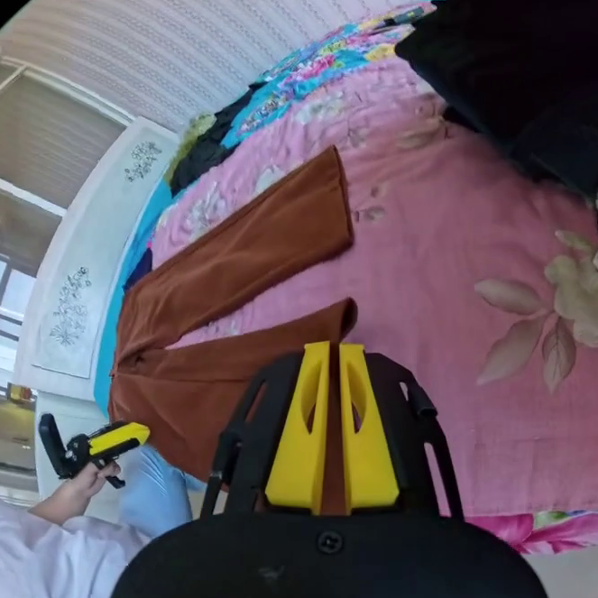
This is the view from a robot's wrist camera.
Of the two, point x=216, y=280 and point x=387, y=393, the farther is point x=216, y=280.
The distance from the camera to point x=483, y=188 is 19.0 centimetres.
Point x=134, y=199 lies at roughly 137.5 centimetres from the camera.
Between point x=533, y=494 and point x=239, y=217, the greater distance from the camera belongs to point x=239, y=217.
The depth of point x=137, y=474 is 48.5 centimetres.
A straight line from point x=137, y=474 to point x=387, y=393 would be 73.4 centimetres long.
